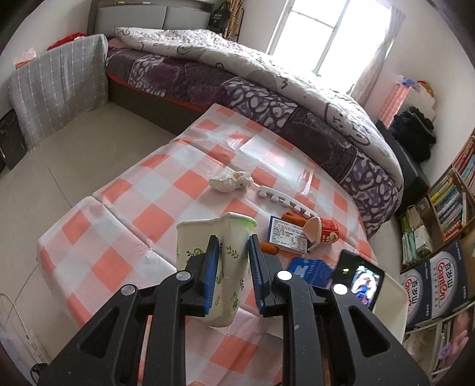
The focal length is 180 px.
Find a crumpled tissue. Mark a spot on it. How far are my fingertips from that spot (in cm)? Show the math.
Where the fingertips would meet: pixel (233, 244), depth ≈ 13.1 cm
Crumpled tissue: pixel (230, 180), depth ≈ 36.0 cm
Ahead = object depth - fingertip depth = 36.0 - 13.1 = 22.9 cm
Right of the fingertips ≈ -0.7 cm
Down from the fingertips ≈ -6.6 cm
Straight-line distance = sqrt(ahead^2 + right^2 + down^2) = sqrt(22.9^2 + (-0.7)^2 + (-6.6)^2) = 23.8 cm
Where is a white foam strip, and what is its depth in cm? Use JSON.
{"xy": [284, 201], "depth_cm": 38.7}
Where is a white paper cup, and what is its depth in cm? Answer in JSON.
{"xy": [231, 274], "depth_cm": 10.7}
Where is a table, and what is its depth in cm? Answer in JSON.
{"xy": [112, 238], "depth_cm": 25.0}
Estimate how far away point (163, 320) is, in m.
0.048
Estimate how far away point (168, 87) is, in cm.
64.7
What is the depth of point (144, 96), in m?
0.771
